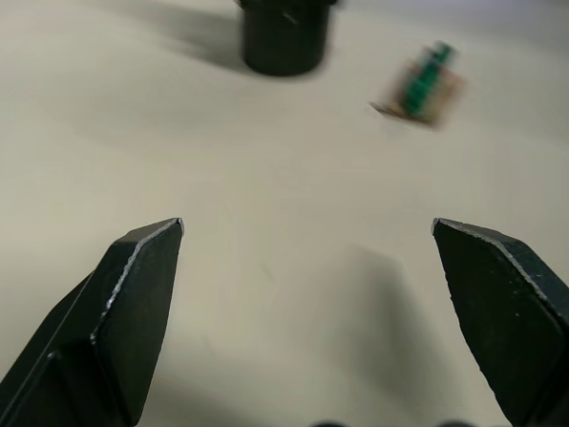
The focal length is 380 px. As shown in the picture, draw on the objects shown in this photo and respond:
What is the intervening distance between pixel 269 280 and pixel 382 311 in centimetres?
3.5

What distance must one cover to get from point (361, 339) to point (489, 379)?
0.04 meters

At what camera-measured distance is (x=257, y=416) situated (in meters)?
0.09

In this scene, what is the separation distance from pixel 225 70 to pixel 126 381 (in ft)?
0.56

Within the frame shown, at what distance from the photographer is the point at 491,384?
7.6 centimetres

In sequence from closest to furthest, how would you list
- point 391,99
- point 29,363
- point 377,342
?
point 29,363 < point 377,342 < point 391,99

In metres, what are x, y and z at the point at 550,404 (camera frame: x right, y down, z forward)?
(0.044, 0.032, 0.062)

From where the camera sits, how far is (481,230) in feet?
0.28

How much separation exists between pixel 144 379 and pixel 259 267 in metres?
0.05

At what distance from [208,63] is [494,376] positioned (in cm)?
19.0

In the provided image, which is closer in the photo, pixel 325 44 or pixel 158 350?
pixel 158 350

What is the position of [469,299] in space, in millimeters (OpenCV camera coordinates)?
(41, 19, 84)

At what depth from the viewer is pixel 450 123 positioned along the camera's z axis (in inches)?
6.91

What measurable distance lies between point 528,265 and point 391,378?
0.157 feet

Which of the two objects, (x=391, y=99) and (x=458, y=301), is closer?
(x=458, y=301)

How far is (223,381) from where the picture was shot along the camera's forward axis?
0.09 meters

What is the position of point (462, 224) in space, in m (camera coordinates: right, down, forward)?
(0.044, 0.003, 0.093)

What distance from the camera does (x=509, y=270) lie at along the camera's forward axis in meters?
0.07

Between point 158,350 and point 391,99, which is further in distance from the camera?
point 391,99

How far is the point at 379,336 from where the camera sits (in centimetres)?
10.6

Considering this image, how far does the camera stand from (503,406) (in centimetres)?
7.2

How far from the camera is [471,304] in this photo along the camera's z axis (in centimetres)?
8.3

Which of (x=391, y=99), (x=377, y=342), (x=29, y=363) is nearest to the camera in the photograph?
(x=29, y=363)
